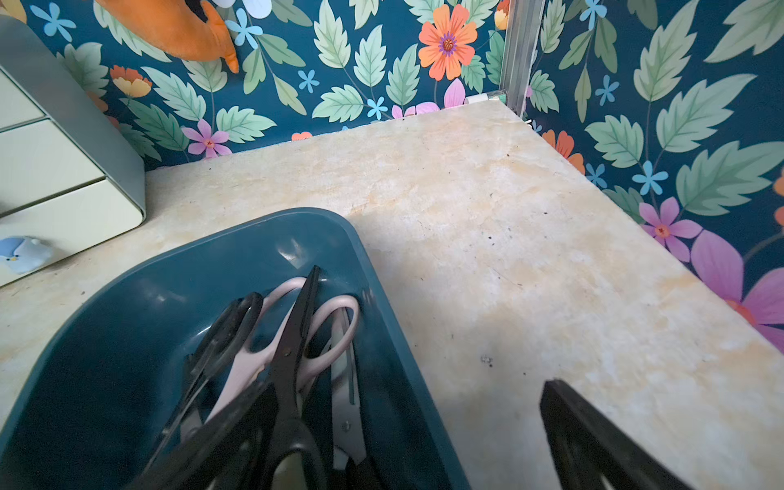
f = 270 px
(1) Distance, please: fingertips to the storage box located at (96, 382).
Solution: 0.175 m, roughly.
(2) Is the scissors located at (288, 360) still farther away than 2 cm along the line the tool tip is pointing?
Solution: Yes.
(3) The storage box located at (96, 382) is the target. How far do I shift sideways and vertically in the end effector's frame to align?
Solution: You'd move 0.166 m left and 0.043 m down.
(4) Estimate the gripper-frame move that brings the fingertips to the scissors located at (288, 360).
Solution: Move the gripper 0.064 m left, 0.036 m down and 0.045 m forward.
